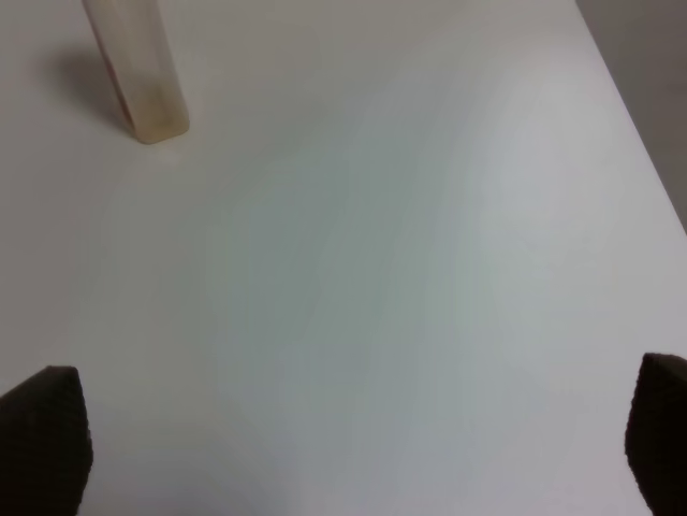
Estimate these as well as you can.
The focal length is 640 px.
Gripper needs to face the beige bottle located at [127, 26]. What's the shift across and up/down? 13.7 cm left, 5.4 cm up
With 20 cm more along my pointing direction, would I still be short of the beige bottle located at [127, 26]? yes
